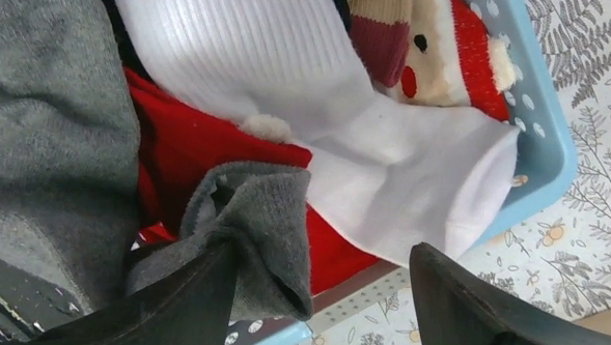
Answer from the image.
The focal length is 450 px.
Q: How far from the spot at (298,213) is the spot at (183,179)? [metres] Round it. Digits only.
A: 0.05
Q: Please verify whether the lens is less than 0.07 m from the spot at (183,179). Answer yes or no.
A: No.
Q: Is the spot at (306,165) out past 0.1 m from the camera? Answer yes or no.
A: Yes.
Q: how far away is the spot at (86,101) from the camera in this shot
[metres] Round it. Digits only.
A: 0.15
